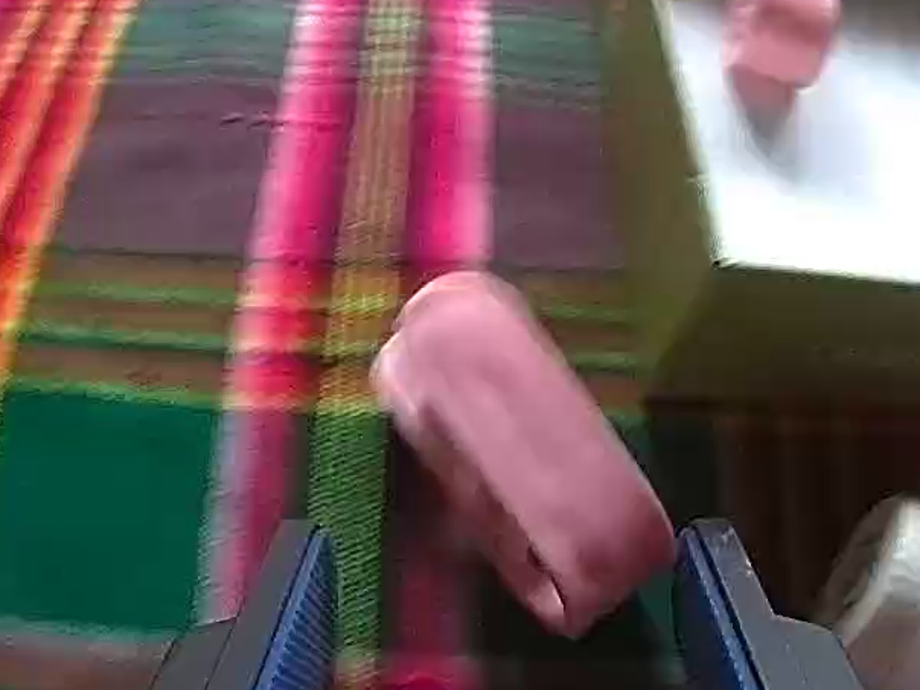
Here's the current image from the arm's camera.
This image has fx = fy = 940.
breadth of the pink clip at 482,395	0.9 in
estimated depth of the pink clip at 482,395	4.7 in
